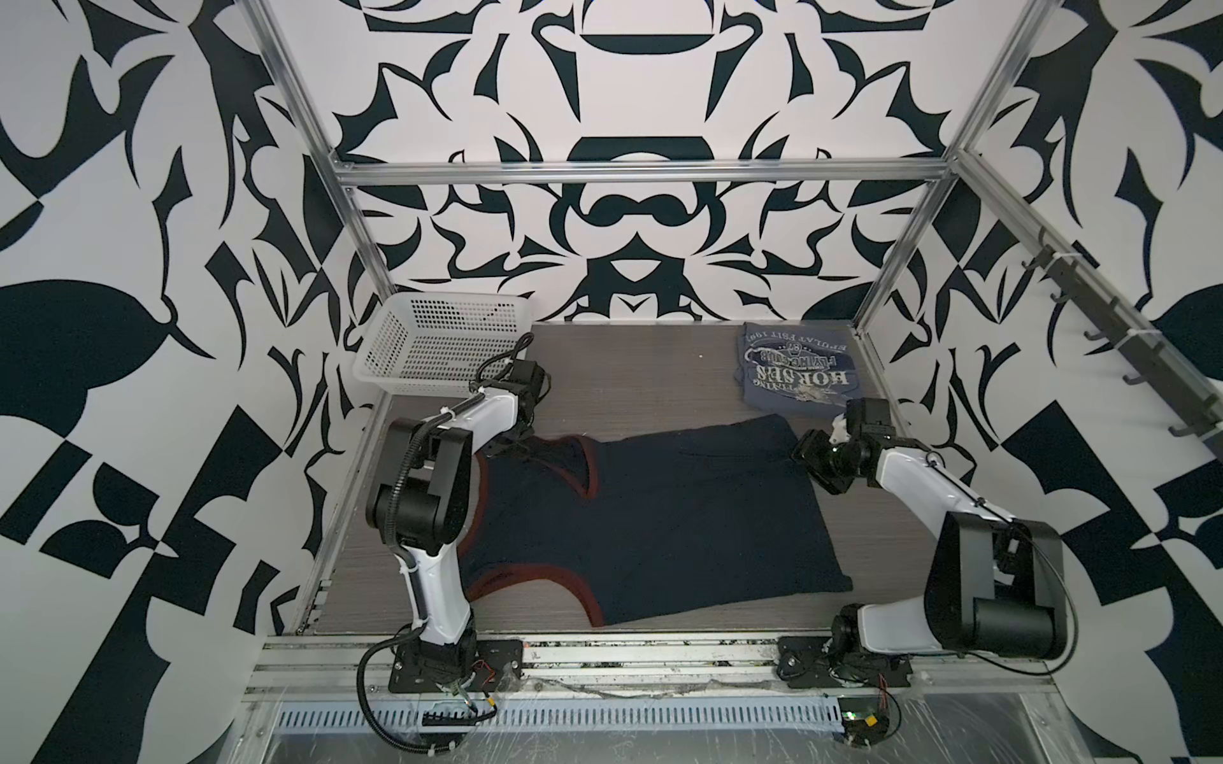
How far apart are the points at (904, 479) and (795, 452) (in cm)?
25.6
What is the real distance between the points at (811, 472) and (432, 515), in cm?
63.0
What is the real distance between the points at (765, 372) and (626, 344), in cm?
34.3
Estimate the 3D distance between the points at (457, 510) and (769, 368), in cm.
79.5
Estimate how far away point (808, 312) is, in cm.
126.0
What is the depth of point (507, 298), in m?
1.17
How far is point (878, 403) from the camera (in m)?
0.74
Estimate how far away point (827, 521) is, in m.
0.90
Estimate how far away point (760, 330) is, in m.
1.18
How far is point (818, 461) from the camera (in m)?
0.83
